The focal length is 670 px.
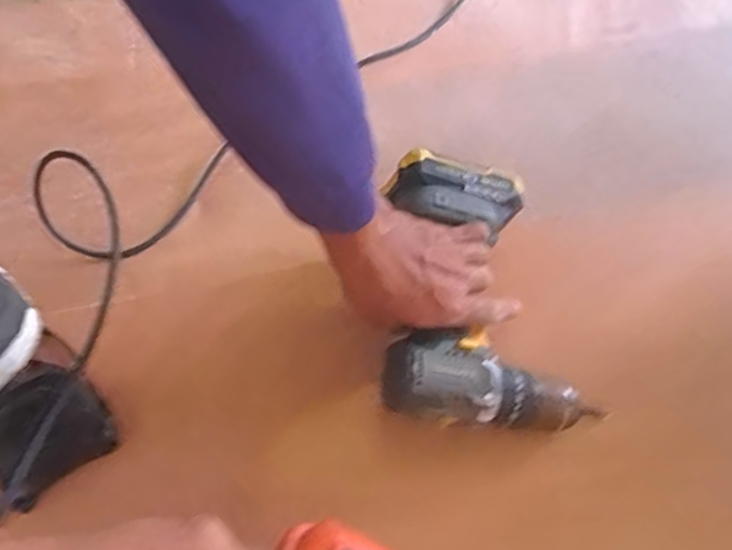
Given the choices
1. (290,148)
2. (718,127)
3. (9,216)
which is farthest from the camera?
(718,127)

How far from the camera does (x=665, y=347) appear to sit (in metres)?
0.59

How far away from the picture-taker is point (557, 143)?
737mm

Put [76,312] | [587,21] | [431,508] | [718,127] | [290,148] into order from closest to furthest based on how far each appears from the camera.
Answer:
[290,148] < [431,508] < [76,312] < [718,127] < [587,21]

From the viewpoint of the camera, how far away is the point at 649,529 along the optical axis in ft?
1.73

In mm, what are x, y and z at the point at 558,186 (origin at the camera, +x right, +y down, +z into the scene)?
(199, -92, 694)

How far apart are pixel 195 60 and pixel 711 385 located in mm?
502

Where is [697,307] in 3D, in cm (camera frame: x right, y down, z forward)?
(30.3, 2.9, 61.6)

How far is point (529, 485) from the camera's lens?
52.5 cm

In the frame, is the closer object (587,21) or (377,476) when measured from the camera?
(377,476)

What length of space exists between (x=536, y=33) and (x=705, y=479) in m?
0.56

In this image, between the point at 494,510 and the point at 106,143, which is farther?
the point at 106,143

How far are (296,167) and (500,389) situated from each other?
24.8 centimetres

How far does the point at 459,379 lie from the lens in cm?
49.1

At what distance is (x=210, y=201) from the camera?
699 millimetres

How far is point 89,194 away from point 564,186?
0.49 meters

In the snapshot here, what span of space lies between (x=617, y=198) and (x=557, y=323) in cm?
18.6

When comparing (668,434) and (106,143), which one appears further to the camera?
(106,143)

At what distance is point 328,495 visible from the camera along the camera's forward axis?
1.697 feet

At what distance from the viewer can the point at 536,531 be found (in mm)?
514

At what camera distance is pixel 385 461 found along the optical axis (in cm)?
53.1

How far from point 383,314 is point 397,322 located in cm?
1.3

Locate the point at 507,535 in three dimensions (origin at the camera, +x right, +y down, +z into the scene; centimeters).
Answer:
(10.7, 19.8, 51.1)
